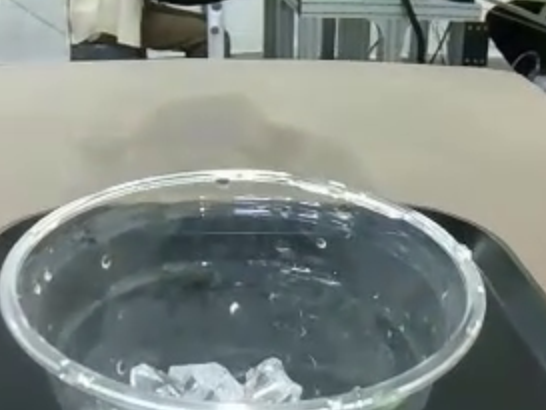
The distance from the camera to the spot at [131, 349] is 15.6 cm.
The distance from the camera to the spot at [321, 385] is 16.2 cm.
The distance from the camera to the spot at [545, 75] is 254.6 cm.
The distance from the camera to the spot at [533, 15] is 245.2 cm.
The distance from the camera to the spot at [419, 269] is 14.5 cm.
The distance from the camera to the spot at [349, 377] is 15.7 cm.
